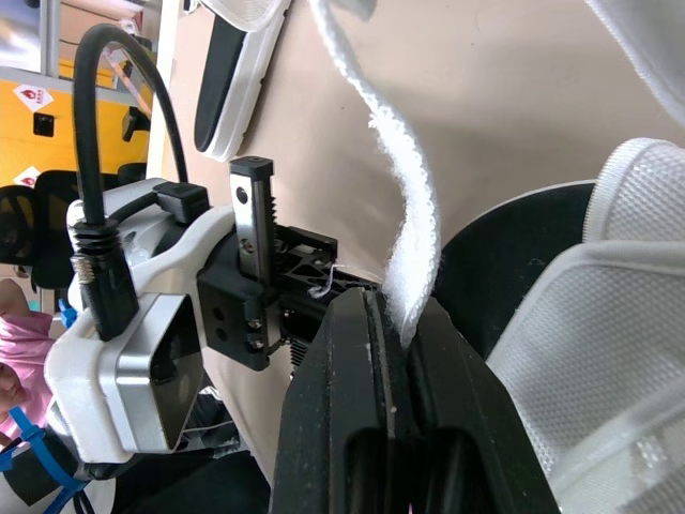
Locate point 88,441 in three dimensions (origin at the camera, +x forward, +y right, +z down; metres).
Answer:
(0.130, -0.080, 0.057)

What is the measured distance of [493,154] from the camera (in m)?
0.161

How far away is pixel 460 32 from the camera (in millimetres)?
174

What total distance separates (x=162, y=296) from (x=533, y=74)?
15.3cm

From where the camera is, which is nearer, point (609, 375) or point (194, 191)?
point (609, 375)

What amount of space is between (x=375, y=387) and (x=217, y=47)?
0.362 metres

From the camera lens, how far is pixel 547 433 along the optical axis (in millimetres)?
113

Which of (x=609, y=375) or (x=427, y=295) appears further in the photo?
(x=609, y=375)

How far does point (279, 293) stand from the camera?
0.172 metres

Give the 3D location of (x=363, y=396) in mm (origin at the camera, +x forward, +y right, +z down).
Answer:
(60, 3, 20)

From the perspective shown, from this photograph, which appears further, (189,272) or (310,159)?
(310,159)

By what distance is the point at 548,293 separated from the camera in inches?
4.68

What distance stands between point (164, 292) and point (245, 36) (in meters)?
0.227

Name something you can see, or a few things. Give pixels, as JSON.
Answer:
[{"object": "white strap", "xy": [419, 203]}]

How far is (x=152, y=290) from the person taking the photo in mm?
151

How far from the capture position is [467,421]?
0.059m

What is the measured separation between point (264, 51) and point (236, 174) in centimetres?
20.0

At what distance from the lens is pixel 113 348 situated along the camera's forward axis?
0.407 ft
